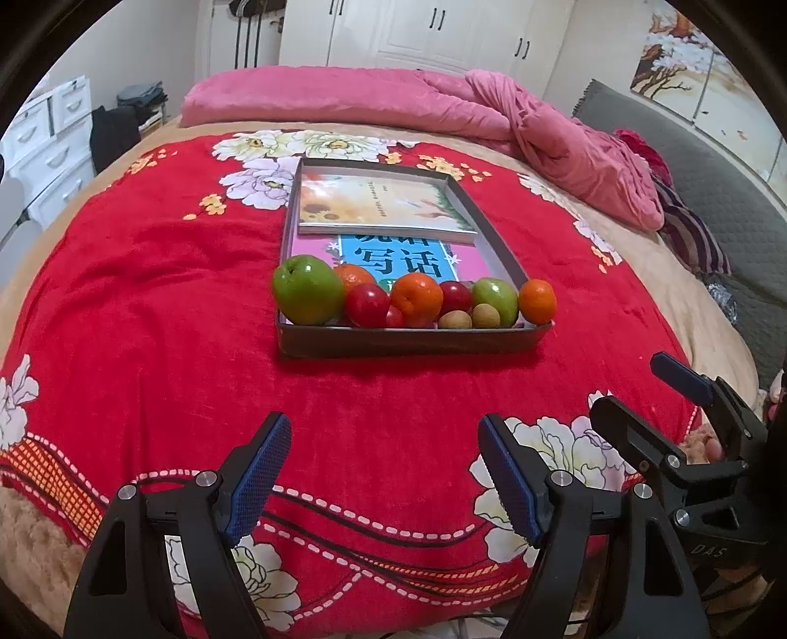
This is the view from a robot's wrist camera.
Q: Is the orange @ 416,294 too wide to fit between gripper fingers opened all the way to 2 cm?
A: yes
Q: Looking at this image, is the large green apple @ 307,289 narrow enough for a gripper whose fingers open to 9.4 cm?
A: yes
